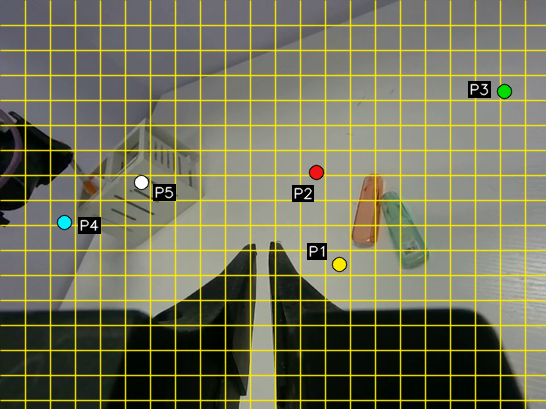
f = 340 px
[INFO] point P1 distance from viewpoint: 37 cm
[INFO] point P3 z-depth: 35 cm
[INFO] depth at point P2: 46 cm
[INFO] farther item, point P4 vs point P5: point P4
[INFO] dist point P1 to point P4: 69 cm
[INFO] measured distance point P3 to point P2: 23 cm
